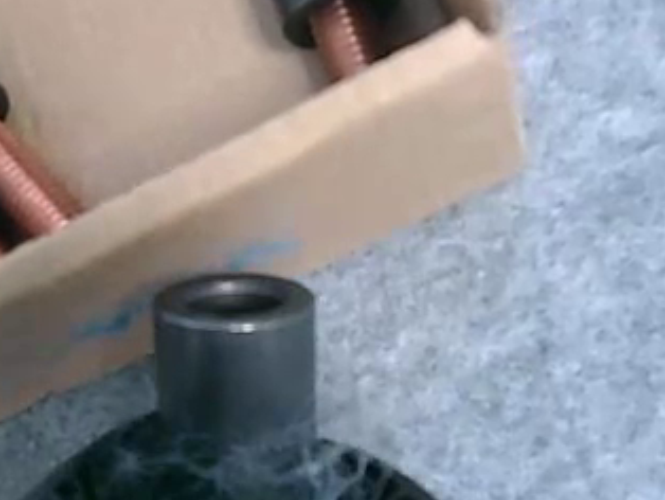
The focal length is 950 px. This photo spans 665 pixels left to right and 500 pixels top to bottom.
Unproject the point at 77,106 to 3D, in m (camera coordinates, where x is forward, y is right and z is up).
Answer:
(0.164, -0.044, 0.025)

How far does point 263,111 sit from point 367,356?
0.04 m

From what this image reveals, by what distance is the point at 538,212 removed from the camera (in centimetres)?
14.2

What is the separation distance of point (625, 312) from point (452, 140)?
0.134 ft

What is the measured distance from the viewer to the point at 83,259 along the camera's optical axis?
10.3 centimetres

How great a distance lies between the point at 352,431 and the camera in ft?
0.47

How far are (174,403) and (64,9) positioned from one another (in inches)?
3.59

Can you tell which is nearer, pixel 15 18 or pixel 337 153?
pixel 337 153

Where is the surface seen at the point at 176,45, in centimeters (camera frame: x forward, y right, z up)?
(16.0, -2.6, 3.4)

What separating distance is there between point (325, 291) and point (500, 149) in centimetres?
3.8

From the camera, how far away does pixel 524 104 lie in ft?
0.47

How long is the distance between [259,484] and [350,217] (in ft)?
0.13

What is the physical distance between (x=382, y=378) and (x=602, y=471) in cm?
3.4

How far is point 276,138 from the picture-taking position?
98mm

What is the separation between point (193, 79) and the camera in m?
0.16

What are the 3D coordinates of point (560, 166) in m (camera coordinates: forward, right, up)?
(0.142, 0.033, 0.012)

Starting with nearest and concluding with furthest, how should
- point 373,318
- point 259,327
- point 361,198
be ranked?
point 259,327 < point 361,198 < point 373,318

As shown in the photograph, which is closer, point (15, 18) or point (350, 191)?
point (350, 191)

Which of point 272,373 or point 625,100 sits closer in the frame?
point 272,373

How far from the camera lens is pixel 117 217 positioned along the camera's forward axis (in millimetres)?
102

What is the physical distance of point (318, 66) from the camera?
15.3 centimetres

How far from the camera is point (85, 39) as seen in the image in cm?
16.5

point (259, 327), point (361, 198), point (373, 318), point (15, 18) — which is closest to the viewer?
point (259, 327)
